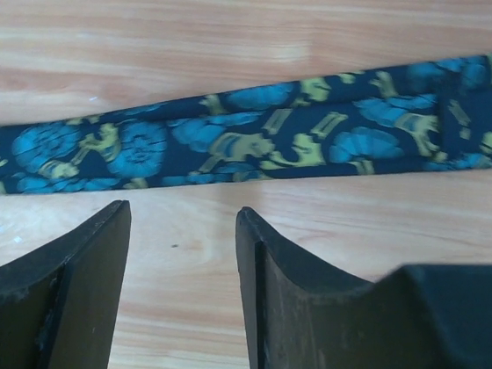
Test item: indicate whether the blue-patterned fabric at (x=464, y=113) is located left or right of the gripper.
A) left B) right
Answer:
B
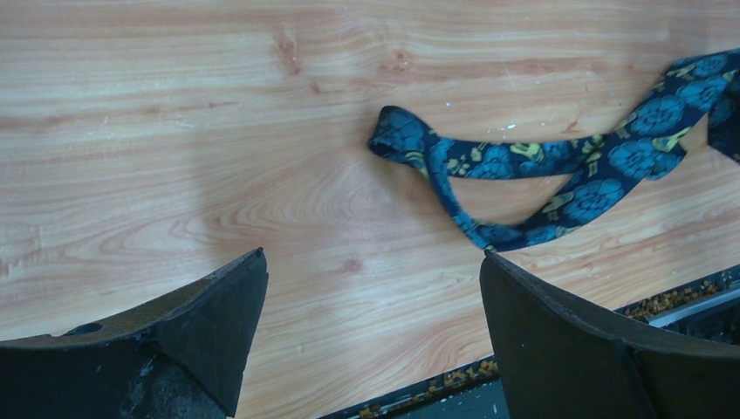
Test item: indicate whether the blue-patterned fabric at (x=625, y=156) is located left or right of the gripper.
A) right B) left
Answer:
A
